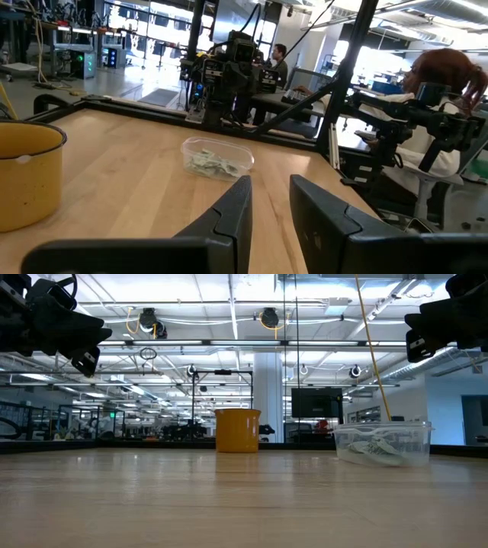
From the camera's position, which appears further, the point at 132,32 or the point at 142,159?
the point at 132,32

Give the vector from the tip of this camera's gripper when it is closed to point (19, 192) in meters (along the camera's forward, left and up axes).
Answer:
(0.150, 0.251, -0.037)

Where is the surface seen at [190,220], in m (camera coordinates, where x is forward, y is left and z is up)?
(0.355, 0.079, -0.116)

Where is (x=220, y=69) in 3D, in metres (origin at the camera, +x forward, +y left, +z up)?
(0.563, 0.059, 0.160)

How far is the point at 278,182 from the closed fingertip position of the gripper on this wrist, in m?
0.437

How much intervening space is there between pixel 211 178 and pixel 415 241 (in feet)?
1.518

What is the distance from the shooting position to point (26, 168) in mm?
255

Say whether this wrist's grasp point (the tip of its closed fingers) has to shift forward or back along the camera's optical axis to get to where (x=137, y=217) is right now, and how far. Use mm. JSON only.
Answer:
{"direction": "forward", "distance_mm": 226}

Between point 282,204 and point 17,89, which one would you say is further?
point 17,89

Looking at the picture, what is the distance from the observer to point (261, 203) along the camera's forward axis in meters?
0.439

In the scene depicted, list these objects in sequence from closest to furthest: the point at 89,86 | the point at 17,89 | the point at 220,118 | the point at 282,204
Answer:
the point at 282,204
the point at 220,118
the point at 17,89
the point at 89,86

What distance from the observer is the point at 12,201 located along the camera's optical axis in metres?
0.259

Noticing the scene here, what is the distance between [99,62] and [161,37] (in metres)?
1.260

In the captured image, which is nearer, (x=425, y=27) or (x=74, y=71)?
(x=74, y=71)

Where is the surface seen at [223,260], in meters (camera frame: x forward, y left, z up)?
(0.044, 0.004, -0.022)

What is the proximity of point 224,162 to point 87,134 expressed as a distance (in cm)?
31.7

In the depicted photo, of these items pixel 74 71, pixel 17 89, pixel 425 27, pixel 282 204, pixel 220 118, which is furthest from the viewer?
pixel 425 27

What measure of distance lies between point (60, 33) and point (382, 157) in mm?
4777

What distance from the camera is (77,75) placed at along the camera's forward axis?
3.995 metres

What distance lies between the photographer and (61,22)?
3660mm

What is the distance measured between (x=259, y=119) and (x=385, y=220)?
32.75 inches

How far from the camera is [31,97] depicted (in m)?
2.912

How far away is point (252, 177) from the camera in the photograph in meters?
0.531

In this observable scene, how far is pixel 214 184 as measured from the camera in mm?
468

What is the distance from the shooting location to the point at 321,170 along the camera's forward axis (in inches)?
25.71

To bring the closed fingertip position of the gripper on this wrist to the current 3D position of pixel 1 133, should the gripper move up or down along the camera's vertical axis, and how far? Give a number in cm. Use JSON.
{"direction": "up", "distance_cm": 2.7}

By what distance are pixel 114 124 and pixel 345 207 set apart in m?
0.667
